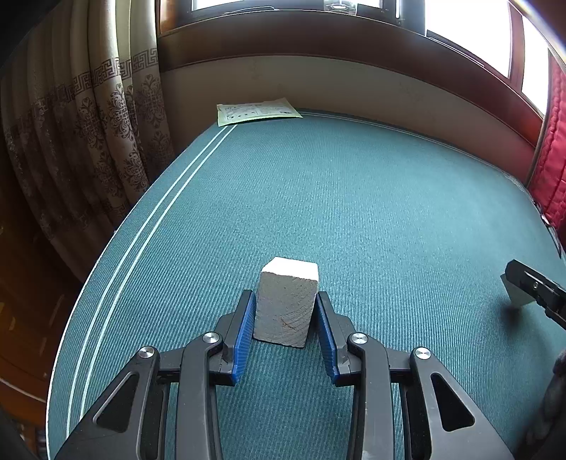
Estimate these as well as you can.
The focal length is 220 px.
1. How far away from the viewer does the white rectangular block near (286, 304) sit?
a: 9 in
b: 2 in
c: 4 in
c
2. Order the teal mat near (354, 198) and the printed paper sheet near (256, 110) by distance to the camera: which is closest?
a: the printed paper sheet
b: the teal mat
b
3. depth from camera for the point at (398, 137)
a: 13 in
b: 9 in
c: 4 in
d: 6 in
a
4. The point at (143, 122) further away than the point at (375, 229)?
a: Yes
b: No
a
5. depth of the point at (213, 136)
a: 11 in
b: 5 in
a
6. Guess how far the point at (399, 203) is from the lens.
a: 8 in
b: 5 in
a
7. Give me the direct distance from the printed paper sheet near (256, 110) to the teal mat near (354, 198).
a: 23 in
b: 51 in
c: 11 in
c
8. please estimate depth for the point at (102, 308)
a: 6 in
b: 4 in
b
